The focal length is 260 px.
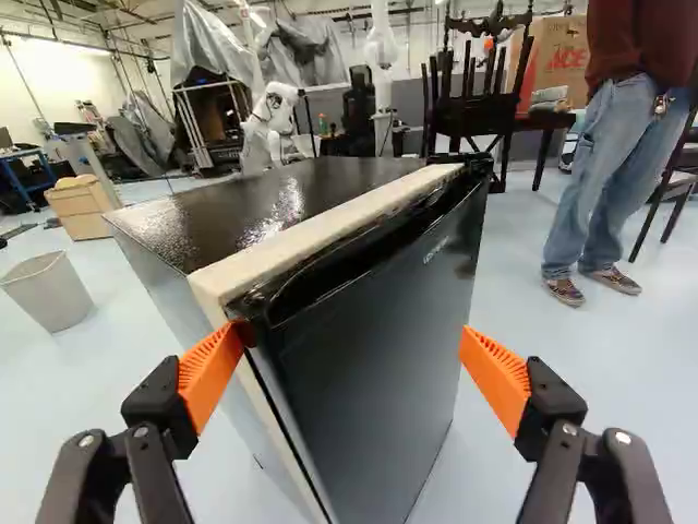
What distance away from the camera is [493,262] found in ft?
5.34

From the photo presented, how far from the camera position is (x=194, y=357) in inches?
5.33

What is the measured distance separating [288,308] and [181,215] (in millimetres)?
236

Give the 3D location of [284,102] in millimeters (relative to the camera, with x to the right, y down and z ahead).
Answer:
(-621, -1376, 2045)

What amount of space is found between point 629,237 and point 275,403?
2439 millimetres

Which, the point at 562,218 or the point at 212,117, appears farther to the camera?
the point at 212,117

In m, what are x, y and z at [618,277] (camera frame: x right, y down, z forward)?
(1.321, 0.016, 1.312)

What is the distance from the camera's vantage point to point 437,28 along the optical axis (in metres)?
6.02

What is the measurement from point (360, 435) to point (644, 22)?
1.61 meters

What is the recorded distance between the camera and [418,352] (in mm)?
388

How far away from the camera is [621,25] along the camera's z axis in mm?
884

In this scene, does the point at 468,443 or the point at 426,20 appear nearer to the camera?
the point at 468,443

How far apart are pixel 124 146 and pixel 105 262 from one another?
18.172 ft

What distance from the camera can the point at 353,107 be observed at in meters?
2.32

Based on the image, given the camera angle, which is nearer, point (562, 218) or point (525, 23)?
point (562, 218)

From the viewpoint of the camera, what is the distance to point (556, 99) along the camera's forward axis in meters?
1.71

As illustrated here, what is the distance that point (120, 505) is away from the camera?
0.69 m

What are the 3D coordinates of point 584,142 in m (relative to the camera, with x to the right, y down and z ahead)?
(0.937, -0.558, 1.074)

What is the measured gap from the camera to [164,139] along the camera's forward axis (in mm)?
6264

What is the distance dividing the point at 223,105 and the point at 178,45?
0.96m

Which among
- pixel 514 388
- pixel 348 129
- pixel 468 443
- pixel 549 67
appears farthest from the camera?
pixel 348 129

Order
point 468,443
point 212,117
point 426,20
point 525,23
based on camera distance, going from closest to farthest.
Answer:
point 468,443 < point 525,23 < point 212,117 < point 426,20

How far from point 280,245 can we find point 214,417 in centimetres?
98.6
